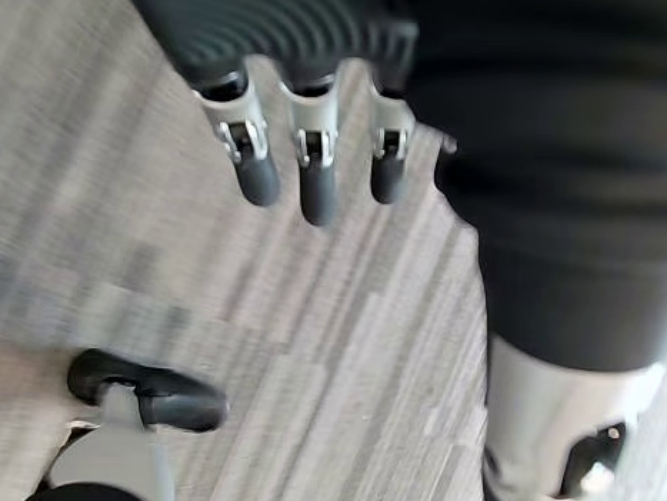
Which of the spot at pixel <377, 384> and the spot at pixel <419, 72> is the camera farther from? spot at pixel <377, 384>
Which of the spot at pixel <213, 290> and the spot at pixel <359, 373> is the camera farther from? spot at pixel <359, 373>
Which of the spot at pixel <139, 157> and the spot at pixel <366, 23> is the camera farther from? spot at pixel <139, 157>
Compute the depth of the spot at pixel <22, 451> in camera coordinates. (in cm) 53.3
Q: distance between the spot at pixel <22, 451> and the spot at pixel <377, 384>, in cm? 49.5
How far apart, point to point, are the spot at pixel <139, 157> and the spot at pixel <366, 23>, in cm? 54.5
